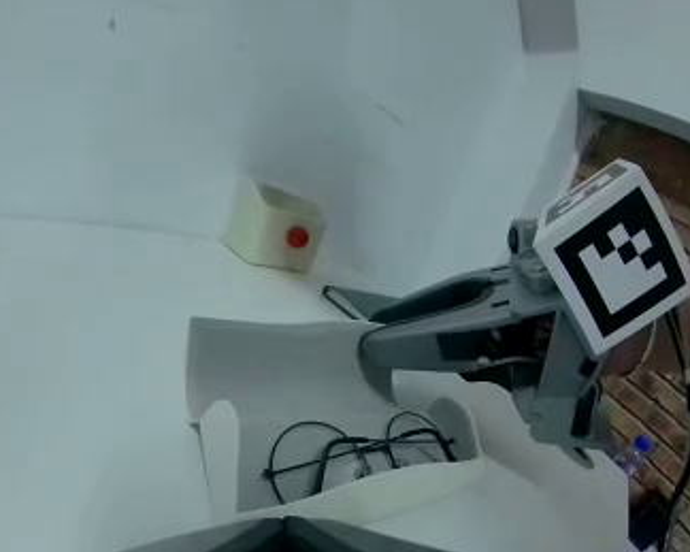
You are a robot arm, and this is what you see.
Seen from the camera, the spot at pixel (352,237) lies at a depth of 0.70 m.
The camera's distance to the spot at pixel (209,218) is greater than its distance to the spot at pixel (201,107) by 0.06 m.
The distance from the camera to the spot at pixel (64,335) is 0.16 m.
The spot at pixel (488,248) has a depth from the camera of 0.88 m.
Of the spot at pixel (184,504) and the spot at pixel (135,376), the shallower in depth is the spot at pixel (184,504).
